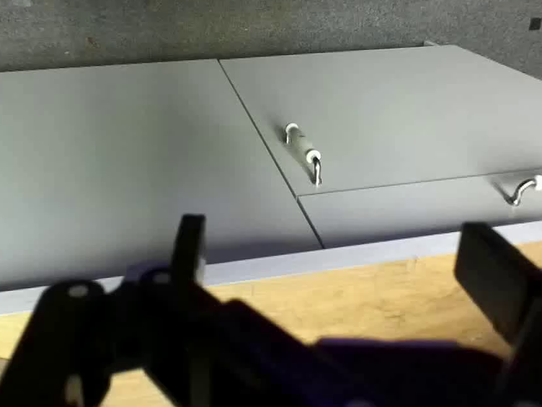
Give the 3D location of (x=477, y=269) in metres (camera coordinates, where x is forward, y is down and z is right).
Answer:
(0.153, 0.020, 0.063)

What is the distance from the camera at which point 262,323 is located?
9.2cm

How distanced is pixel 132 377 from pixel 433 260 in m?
0.29

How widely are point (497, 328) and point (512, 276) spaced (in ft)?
0.06

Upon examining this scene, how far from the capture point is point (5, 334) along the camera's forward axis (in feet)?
1.16

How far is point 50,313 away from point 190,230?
0.05 metres

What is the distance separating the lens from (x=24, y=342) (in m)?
0.09

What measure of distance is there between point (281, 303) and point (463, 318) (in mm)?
203

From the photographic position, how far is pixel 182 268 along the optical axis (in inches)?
4.85

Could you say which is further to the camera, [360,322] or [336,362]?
[360,322]

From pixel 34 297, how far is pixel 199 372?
1.047 ft

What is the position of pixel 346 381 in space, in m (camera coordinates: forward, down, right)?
(0.075, 0.028, 0.012)

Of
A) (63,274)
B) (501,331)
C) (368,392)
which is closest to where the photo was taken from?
(368,392)

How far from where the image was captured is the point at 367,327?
0.48 m

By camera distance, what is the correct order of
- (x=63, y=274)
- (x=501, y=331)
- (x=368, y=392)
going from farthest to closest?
1. (x=63, y=274)
2. (x=501, y=331)
3. (x=368, y=392)

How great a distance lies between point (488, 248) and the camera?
0.481ft

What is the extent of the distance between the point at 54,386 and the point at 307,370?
0.04 meters

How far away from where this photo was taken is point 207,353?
91 mm

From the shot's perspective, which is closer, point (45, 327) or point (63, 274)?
point (45, 327)

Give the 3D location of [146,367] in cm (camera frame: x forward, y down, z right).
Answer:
(11.5, 4.0, -3.1)

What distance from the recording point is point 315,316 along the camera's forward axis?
448mm

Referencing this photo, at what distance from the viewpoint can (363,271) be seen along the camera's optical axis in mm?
432
